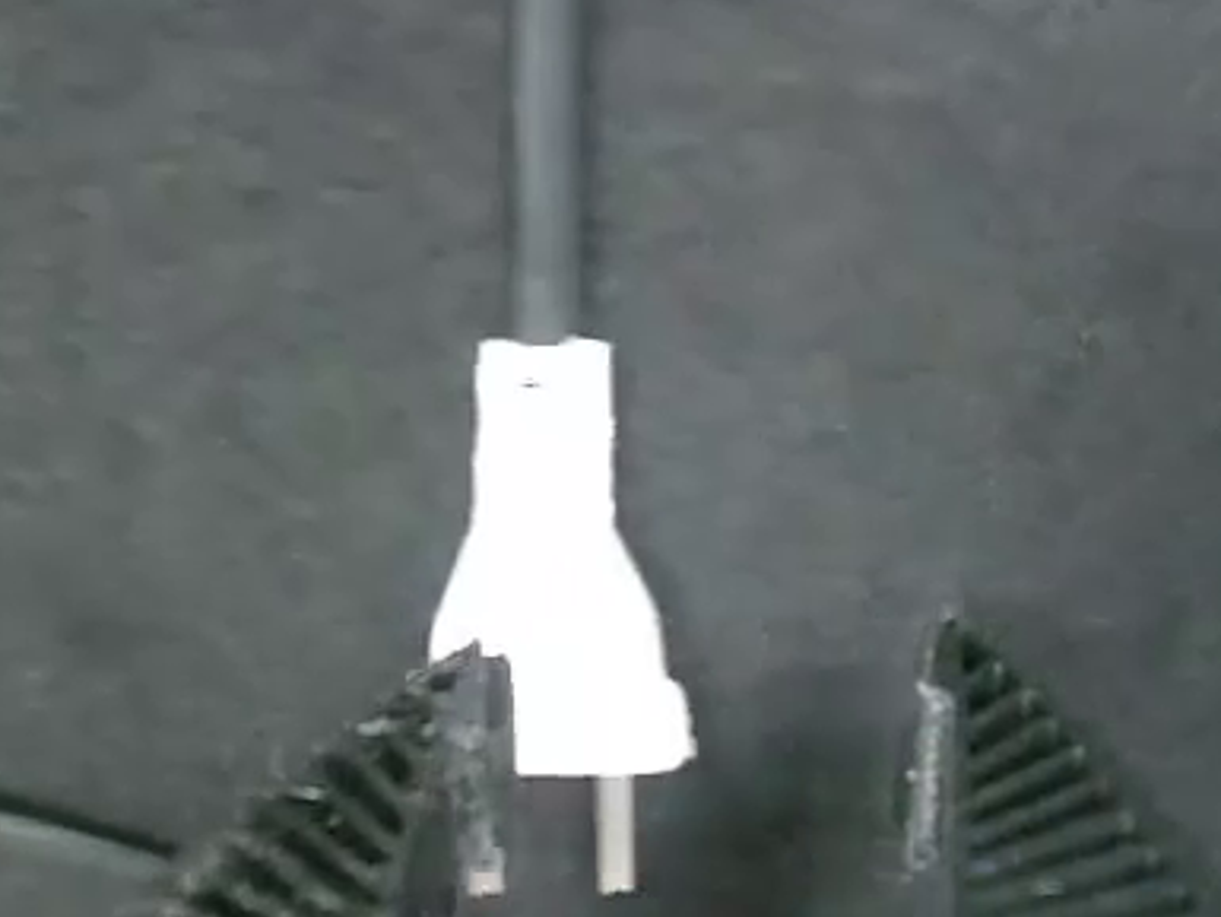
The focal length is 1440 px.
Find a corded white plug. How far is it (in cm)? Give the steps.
Pixel: (550, 594)
Opposite edges: (433, 642), (647, 596)
Apparent size = √((647 - 433)² + (642 - 596)²) = 219 px
Real size ≈ 2.1 cm
Distance from the camera = focal length × real size / apparent size = 1440 × 2.1 / 219 = 13.8 cm
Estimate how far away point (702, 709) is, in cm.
14.6
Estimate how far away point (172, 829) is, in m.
0.149
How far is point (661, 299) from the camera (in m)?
0.129
